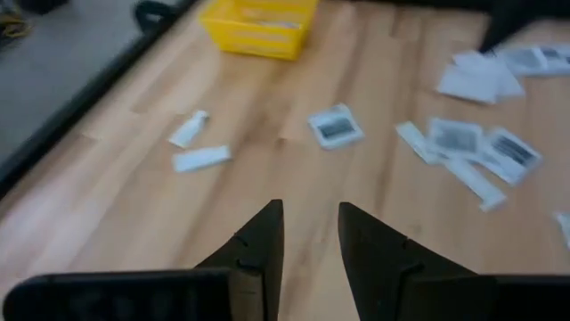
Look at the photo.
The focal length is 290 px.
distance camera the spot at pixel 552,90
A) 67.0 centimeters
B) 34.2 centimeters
B) 34.2 centimeters
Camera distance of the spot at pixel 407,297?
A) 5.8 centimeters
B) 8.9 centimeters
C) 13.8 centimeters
A) 5.8 centimeters
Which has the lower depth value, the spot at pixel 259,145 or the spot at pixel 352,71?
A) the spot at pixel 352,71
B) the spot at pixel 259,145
B) the spot at pixel 259,145
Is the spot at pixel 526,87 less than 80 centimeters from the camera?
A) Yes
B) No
A) Yes
